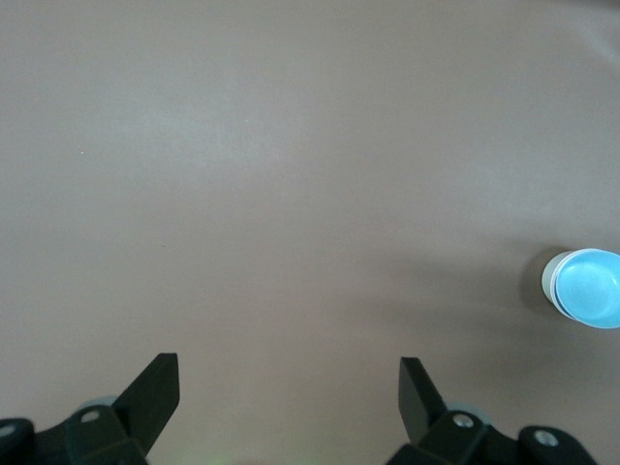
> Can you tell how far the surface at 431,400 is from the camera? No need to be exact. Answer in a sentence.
Relative to the camera, the surface at 431,400 sits at a depth of 0.12 metres.
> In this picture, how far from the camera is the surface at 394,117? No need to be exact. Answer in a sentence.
From where the picture was taken, the surface at 394,117 is about 0.62 metres away.
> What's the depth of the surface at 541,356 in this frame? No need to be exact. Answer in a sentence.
In camera coordinates, the surface at 541,356 has a depth of 0.65 metres.
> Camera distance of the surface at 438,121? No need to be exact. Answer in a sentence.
The z-distance from the camera to the surface at 438,121 is 0.62 metres.
